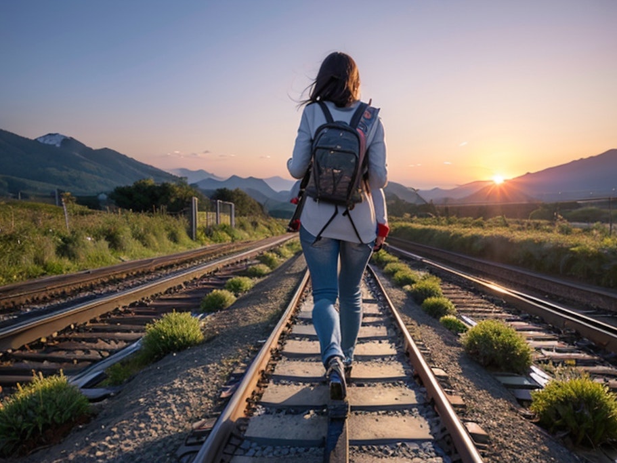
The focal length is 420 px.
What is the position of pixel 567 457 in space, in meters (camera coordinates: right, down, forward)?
(1.52, 1.33, 2.47)

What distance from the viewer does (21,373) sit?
3.92m

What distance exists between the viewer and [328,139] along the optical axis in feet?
7.81

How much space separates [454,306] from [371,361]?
361 centimetres

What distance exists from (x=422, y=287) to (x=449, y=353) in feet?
11.3

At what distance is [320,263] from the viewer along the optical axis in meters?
2.62

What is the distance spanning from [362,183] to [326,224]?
13.3 inches

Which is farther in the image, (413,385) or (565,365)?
(565,365)

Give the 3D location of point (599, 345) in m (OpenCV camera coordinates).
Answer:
(3.36, 1.31, 4.84)

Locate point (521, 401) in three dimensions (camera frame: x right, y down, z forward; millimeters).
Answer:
(1739, 1386, 3418)

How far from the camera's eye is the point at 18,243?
9.76m

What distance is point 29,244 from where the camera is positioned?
10.2 meters

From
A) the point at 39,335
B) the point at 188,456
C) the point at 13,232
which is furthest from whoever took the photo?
the point at 13,232

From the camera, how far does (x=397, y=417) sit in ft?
8.98

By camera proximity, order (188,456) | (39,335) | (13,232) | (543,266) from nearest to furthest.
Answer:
(188,456), (39,335), (13,232), (543,266)

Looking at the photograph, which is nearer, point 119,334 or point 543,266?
point 119,334

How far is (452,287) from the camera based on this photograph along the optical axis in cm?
920

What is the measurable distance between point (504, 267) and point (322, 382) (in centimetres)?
1146

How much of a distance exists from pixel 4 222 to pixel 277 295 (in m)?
8.28

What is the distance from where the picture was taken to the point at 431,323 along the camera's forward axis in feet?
19.3

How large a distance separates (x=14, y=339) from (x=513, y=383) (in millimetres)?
5044

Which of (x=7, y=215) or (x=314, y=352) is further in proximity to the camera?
(x=7, y=215)

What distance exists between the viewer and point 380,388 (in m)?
3.21
